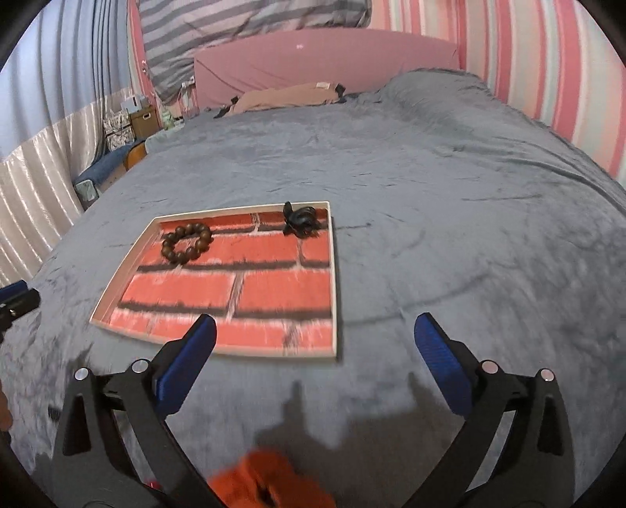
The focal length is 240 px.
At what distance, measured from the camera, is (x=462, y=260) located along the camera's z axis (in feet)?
0.95

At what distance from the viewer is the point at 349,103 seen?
1162 mm

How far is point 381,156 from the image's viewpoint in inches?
22.73

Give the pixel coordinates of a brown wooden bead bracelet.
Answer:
(187,242)

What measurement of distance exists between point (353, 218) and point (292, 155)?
12.48 inches

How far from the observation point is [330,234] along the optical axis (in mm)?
311

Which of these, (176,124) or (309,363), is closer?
(309,363)

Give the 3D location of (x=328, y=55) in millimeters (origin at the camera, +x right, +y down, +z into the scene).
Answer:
(105, -1315, 1256)

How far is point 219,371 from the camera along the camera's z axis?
8.34 inches

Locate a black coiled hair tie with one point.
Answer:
[300,222]

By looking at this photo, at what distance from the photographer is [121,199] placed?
1.832ft

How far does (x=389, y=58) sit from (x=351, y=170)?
139.7 cm

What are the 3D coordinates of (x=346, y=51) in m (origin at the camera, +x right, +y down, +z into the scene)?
(0.227, -1.343, 1.226)

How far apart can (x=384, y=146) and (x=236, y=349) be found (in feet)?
2.11

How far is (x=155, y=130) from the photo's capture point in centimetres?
160.8

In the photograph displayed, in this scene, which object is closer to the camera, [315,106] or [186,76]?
[315,106]

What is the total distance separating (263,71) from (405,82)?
0.96 meters

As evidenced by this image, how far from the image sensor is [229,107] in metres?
1.34

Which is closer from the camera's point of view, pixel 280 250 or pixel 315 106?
pixel 280 250

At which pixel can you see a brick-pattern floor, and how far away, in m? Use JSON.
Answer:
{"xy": [250, 297], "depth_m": 0.283}
